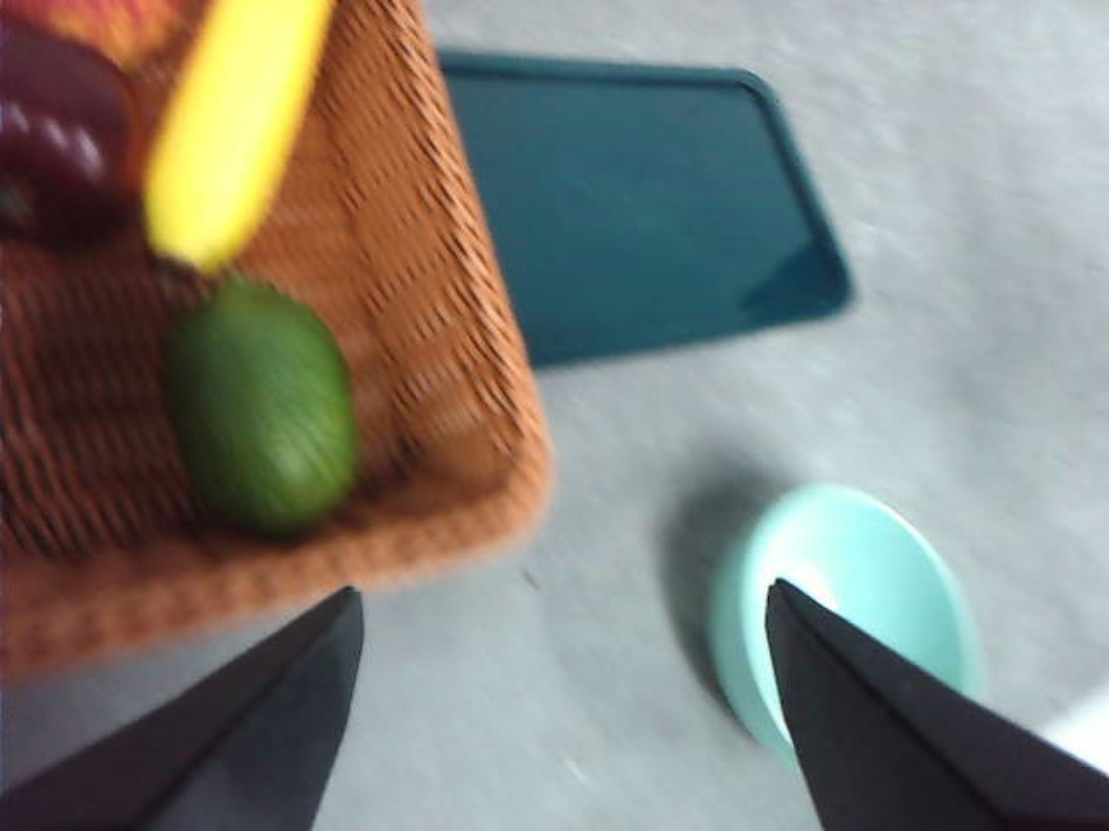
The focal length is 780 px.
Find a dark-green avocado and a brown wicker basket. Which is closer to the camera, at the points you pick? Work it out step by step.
Dark-green avocado: at (264, 405), depth ≈ 23.5 cm
Brown wicker basket: at (442, 355), depth ≈ 29.2 cm
Comparison: 23.5 < 29.2
Closer to the camera: dark-green avocado
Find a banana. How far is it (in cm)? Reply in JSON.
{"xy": [231, 123], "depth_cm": 27.2}
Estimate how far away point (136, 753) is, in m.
0.08
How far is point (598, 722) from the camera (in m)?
0.32
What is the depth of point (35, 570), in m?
0.23
